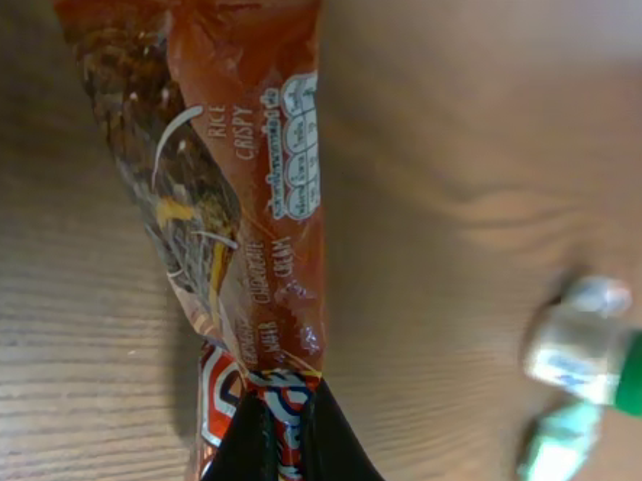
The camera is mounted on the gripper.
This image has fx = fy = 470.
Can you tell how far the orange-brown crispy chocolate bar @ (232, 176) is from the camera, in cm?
8.1 cm
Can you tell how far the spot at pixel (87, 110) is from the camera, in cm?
12.0 cm
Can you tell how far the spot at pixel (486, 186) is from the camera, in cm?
28.7 cm
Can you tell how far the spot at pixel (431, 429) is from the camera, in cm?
31.3 cm
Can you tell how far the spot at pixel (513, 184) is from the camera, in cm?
31.3 cm
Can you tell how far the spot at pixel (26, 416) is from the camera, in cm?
12.6 cm
